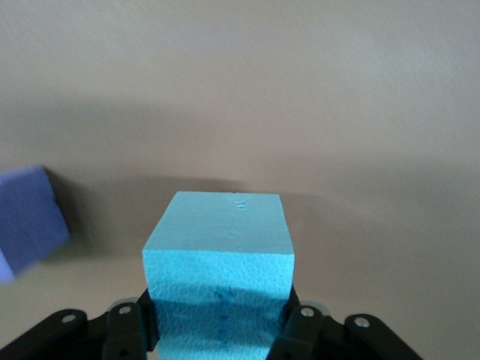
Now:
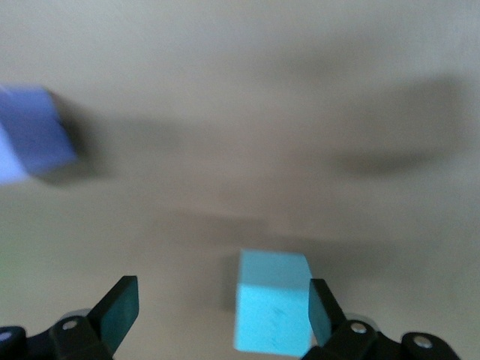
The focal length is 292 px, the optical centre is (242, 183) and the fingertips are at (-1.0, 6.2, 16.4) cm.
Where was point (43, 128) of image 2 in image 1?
[37, 213]
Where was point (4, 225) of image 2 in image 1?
out of view
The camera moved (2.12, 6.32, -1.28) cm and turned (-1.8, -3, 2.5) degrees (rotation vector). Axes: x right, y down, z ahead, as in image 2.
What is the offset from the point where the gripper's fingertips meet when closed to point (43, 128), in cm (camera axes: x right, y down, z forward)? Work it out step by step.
Match in image 1: (37, 213)
Lens distortion: small
With the camera's turn undone = (37, 213) rotated by (1.8, 3, -2.5) degrees = (61, 211)
Shift in y = 211 − 128 = 83 px
Pixels from centre = 211 − 183 = 28 px
Depth = (focal length × move down − pixels from centre × move ahead) / shift = (292 × 6.32 − 28 × (-1.28)) / 83 = (1845.44 − (-35.84)) / 83 = 1881.28 / 83 = 22.7 cm
Right of the camera ≈ -15.6 cm
Down from the camera ≈ -4.3 cm
From the fingertips = (right, down, depth) − fingertips = (-15.6, -4.3, 22.7) − (-1.0, 6.2, 16.4) = (-14.6, -10.5, 6.3) cm
Is that point where the fingertips would close? no
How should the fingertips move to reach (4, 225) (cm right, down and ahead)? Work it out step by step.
Match in image 1: out of view, so can't triangulate
Estimated depth ≈ 28.0 cm
Right of the camera ≈ -23.1 cm
Down from the camera ≈ 4.1 cm
From the fingertips = (right, down, depth) − fingertips = (-23.1, 4.1, 28.0) − (-1.0, 6.2, 16.4) = (-22.1, -2.1, 11.6) cm
Is that point where the fingertips would close? no
